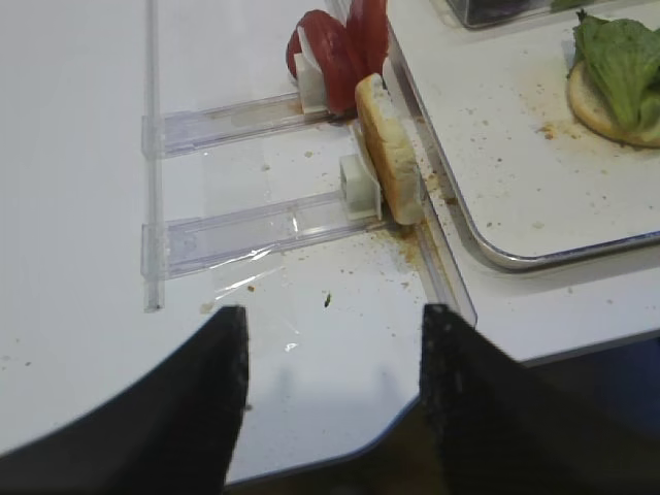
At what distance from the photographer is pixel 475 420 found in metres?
0.083

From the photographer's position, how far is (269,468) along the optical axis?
254 mm

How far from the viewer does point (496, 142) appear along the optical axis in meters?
0.352

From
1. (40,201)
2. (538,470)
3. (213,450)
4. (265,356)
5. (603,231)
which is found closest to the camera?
(538,470)

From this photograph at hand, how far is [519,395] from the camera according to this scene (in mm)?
77

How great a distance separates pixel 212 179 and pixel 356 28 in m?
0.144

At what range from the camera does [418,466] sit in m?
0.251

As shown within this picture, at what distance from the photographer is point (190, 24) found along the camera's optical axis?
0.459 m

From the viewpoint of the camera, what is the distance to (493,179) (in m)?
0.335

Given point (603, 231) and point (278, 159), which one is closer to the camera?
point (603, 231)

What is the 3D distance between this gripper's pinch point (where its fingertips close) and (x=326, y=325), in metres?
0.174

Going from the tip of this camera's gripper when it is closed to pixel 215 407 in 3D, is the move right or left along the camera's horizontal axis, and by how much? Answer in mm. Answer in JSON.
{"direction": "left", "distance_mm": 22}

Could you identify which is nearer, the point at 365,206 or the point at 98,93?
the point at 365,206

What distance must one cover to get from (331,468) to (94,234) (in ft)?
0.699

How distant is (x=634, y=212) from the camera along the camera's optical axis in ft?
1.029

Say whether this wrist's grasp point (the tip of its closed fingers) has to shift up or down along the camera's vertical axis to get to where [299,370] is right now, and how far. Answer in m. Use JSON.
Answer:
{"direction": "down", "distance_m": 0.053}

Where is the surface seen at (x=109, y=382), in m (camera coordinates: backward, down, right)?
(-0.283, 0.088, -0.123)

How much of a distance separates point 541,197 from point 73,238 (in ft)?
1.009

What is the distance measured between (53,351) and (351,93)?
0.806ft

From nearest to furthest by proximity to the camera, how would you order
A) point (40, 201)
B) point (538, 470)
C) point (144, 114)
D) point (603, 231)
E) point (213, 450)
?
point (538, 470)
point (213, 450)
point (603, 231)
point (40, 201)
point (144, 114)

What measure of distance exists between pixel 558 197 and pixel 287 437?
0.219m

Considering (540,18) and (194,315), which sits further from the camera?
(540,18)

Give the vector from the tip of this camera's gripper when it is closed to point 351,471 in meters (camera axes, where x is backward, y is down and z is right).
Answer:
(-0.132, 0.095, 0.009)

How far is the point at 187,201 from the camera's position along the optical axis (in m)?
0.348

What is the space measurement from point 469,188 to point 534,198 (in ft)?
0.133

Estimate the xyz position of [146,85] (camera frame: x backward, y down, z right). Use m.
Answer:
(-0.417, -0.114, -0.151)

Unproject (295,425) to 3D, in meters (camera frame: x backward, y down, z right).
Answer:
(-0.264, 0.105, -0.019)
